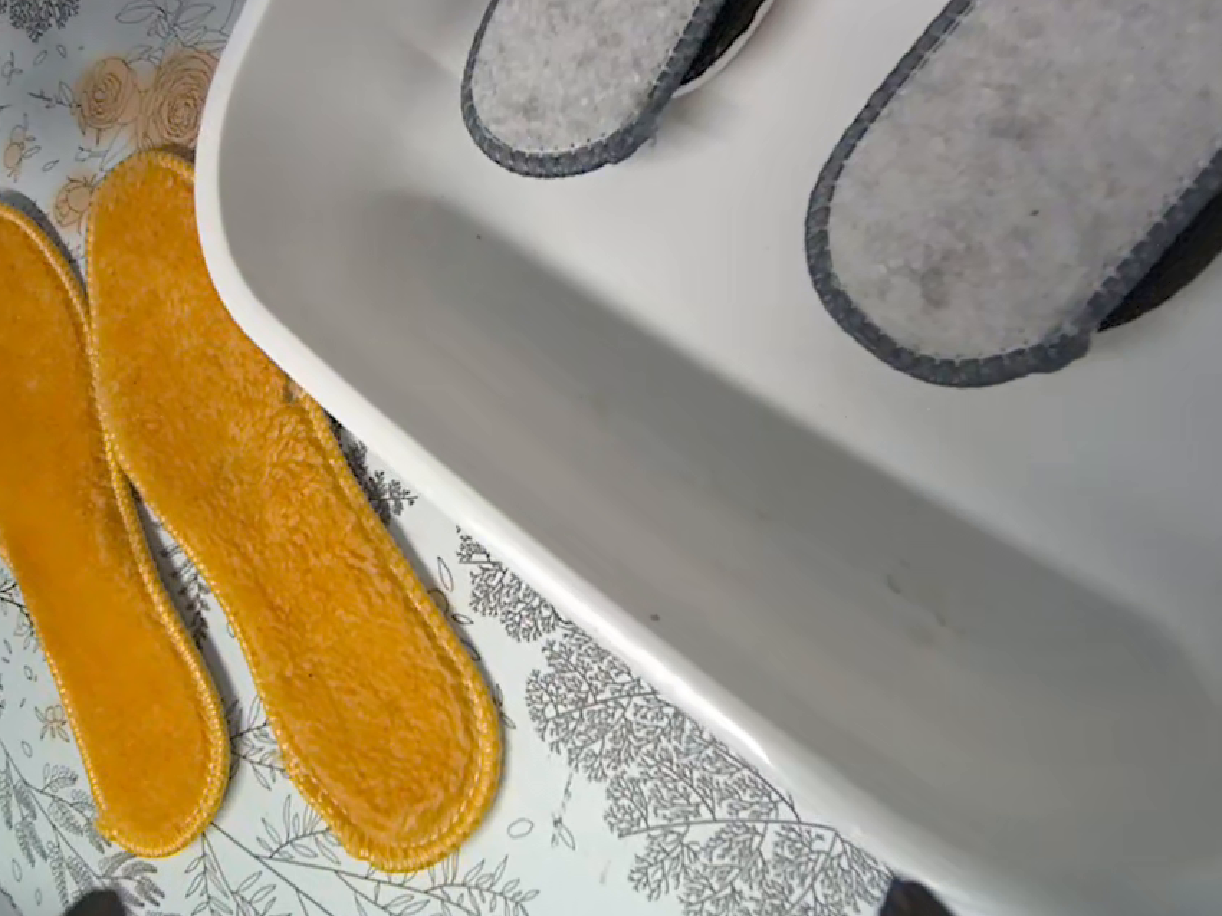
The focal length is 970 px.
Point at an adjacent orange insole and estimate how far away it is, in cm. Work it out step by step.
Location: (224, 440)
Opposite edges: (91, 211), (455, 846)
Span in the image = √((455 − 91)² + (846 − 211)²) = 732 px
Real span ≈ 23.2 cm
Depth = focal length × real span ÷ span in the image = 970 × 23.2 ÷ 732 = 30.7 cm
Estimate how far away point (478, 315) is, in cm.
26.7
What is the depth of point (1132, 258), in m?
0.181
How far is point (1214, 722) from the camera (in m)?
0.179
